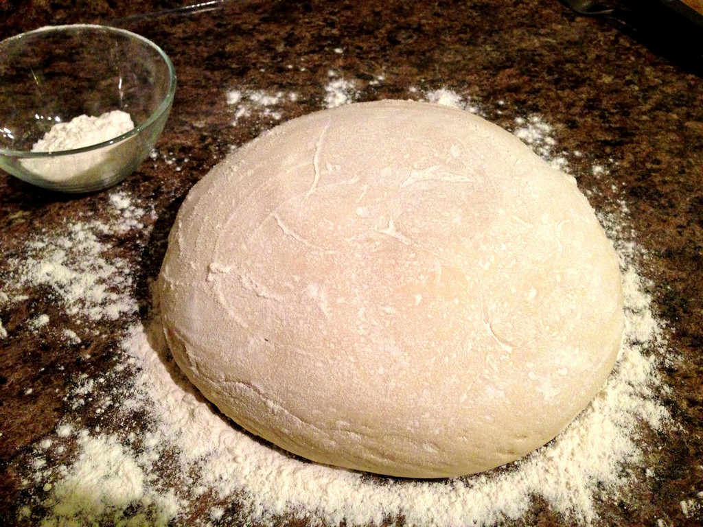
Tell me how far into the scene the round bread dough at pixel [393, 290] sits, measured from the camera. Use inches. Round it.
17 inches
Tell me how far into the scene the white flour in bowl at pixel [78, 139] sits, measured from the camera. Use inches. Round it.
22 inches
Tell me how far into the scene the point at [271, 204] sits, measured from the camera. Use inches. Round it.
18 inches
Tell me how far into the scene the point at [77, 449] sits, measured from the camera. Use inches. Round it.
18 inches
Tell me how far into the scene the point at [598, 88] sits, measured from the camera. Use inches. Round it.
26 inches
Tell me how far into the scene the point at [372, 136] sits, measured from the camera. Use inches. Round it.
19 inches
